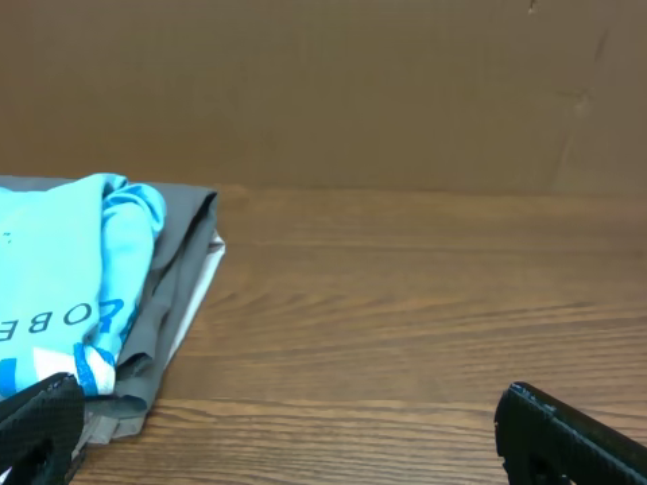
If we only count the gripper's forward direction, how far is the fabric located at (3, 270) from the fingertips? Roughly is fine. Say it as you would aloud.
fifteen centimetres
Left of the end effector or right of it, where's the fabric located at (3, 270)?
left
